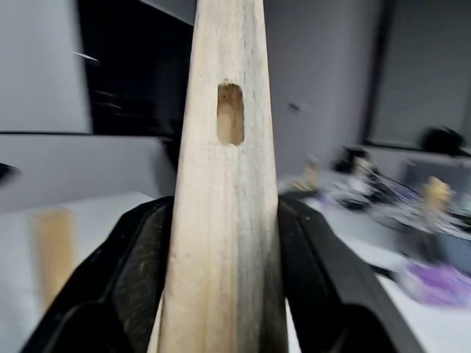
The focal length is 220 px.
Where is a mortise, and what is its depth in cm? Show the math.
Position in the image: (229, 92)
Edges: (217, 114), (243, 114)
Size in the image = 243 - 217 = 26 px
Real size: about 1.1 cm
Distance from the camera = focal length * real size / size in the image = 220 * 1.1 / 26 = 9.3 cm
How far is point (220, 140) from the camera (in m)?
0.091
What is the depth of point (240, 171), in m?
0.085
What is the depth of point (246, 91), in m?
0.096
